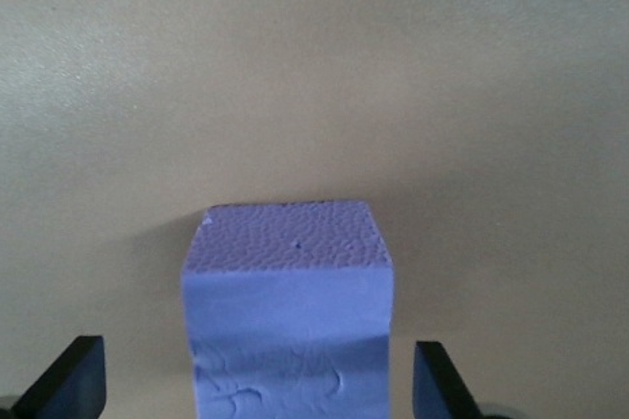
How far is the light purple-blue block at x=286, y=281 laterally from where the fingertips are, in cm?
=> Right 0.9 cm.
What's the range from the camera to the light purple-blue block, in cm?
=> 14.3 cm.
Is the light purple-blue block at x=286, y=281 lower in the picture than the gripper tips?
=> No.
